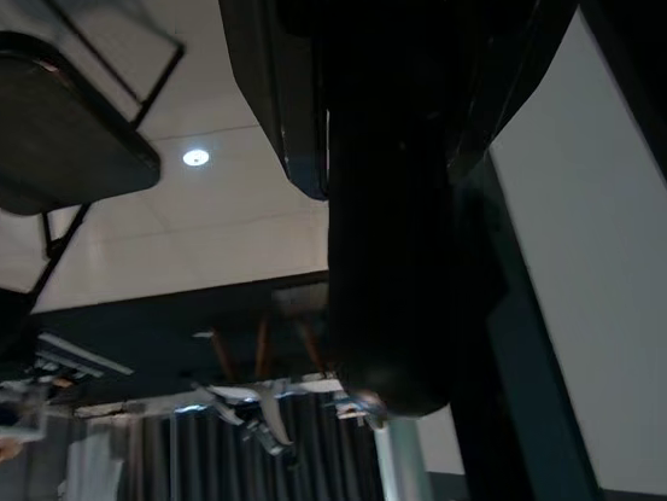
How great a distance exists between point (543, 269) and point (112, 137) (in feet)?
2.346

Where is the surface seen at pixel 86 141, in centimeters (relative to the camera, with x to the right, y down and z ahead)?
(-41.6, -18.2, 79.5)

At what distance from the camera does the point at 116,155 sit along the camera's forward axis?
2.726ft

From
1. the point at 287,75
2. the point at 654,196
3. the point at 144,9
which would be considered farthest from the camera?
the point at 144,9

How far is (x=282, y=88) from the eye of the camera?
70 mm

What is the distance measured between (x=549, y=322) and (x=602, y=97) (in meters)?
0.334

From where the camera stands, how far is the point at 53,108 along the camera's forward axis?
0.722 meters

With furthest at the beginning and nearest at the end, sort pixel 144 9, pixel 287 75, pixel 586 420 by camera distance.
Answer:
pixel 144 9 → pixel 586 420 → pixel 287 75

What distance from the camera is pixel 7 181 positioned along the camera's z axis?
863mm

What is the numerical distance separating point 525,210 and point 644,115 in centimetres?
28.2

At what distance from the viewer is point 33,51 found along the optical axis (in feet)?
2.080

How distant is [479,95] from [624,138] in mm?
498

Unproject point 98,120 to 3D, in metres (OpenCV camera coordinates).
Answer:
(-0.376, -0.208, 0.755)

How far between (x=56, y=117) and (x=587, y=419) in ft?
2.954

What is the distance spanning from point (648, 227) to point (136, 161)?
77.7 cm

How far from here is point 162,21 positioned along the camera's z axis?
3.257ft

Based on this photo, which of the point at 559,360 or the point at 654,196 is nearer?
the point at 654,196

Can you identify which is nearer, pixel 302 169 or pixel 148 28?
pixel 302 169

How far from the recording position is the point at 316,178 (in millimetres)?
87

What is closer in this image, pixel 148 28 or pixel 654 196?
pixel 654 196

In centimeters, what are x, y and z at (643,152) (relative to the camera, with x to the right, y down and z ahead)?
(30.1, -9.5, 46.1)

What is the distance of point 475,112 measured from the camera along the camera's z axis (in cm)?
8.0

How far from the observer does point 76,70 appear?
27.38 inches
